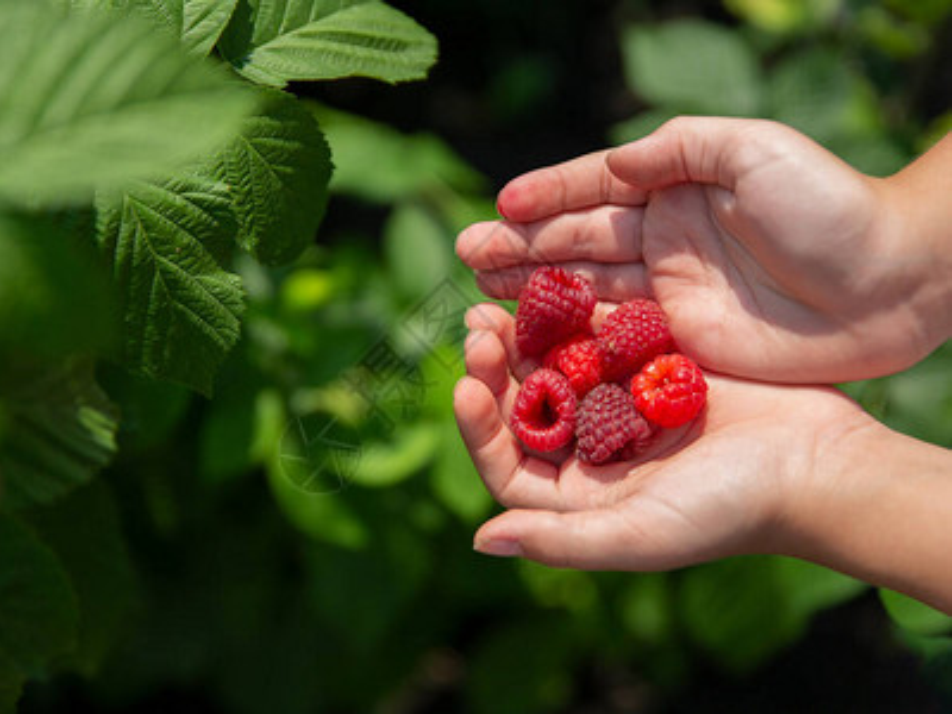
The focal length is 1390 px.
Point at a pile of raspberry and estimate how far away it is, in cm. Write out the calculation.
Pixel: (598, 372)
Edge pixels: (517, 303), (674, 427)
Size in pixels = sqrt((674 - 517)**2 + (427 - 303)**2) = 200 px
Physical size ~ 7.4 cm
Depth = focal length * physical size / size in pixels = 1390 * 7.4 / 200 = 51.4 cm
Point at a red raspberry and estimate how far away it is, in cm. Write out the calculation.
Pixel: (553, 310)
Edge pixels: (522, 353), (579, 277)
Size in pixels = sqrt((579 - 522)**2 + (353 - 277)**2) = 95 px
Physical size ~ 3.5 cm
Depth = focal length * physical size / size in pixels = 1390 * 3.5 / 95 = 51.2 cm
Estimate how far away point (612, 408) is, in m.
0.512
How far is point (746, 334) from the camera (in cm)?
50.9
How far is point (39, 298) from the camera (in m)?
0.303
